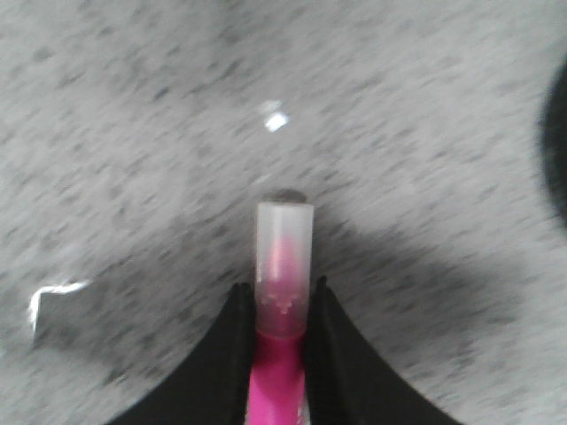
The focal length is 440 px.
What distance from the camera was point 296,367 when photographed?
107 millimetres

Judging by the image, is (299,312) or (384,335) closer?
(299,312)

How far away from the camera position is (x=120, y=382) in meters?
0.122

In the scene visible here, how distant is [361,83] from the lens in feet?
0.414

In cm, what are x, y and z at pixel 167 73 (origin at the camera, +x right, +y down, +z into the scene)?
(-3.1, -3.3, 11.8)

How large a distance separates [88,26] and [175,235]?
0.195 ft

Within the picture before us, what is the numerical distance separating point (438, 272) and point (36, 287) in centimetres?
11.4

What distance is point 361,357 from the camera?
0.265ft

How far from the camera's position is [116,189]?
4.66 inches

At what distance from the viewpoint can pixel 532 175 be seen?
0.135m

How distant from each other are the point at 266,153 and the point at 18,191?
6.6 centimetres

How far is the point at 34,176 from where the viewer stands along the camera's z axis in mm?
115

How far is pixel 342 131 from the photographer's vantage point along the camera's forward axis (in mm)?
126

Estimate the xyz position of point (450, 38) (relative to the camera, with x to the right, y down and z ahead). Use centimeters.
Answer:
(4.9, -4.6, 12.9)

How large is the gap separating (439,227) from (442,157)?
21mm

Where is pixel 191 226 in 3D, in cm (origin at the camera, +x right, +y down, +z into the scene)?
(-2.6, 0.9, 12.2)

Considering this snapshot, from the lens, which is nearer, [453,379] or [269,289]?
[269,289]

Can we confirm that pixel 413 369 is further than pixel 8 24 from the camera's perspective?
Yes

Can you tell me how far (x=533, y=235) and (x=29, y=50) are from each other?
0.153 metres

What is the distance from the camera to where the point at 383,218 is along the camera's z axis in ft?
0.426

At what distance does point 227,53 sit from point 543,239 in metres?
0.111
